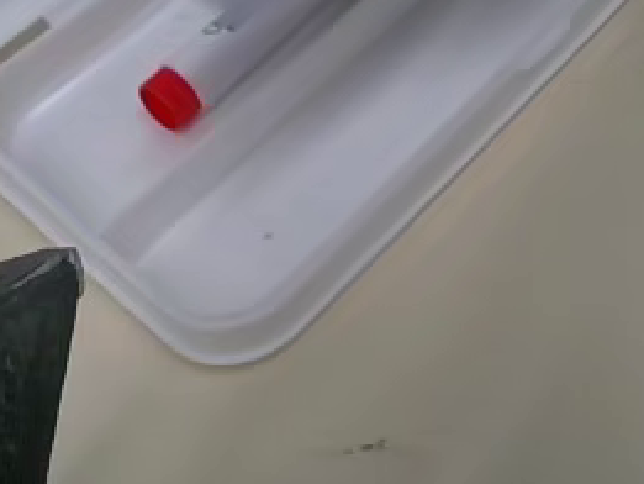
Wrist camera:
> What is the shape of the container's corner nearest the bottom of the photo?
Rounded
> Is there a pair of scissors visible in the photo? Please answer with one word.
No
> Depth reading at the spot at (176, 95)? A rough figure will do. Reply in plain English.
It's about 21 centimetres away.
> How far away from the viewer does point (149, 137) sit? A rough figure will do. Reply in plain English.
About 22 centimetres.
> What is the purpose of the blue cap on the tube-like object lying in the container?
The cap on that object is red, not blue.
